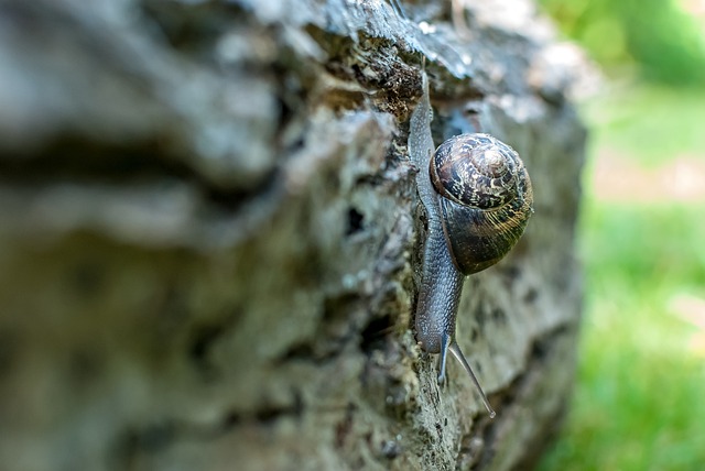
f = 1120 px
At full length, the brown shell at (x=480, y=198) measures close to 3.1cm.
Looking through the camera, the brown shell at (x=480, y=198) is about 26.4cm away.
The distance between the lens and the snail at (x=462, y=222) is 26.0cm.
